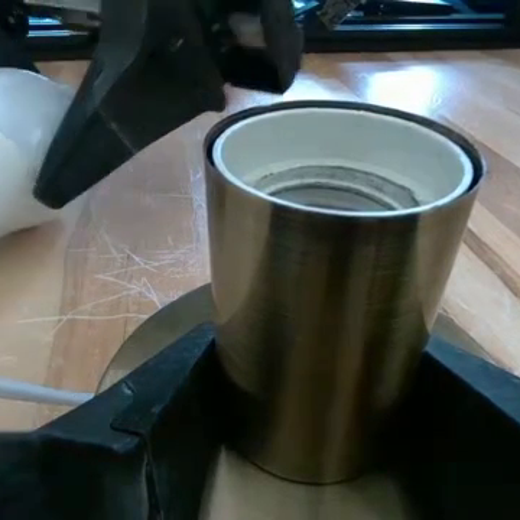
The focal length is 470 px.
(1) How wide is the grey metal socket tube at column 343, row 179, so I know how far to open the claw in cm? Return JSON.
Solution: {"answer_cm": 3.8}
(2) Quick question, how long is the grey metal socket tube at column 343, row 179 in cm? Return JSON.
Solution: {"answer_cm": 7.2}
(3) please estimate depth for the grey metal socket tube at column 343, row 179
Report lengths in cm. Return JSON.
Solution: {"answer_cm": 8.7}
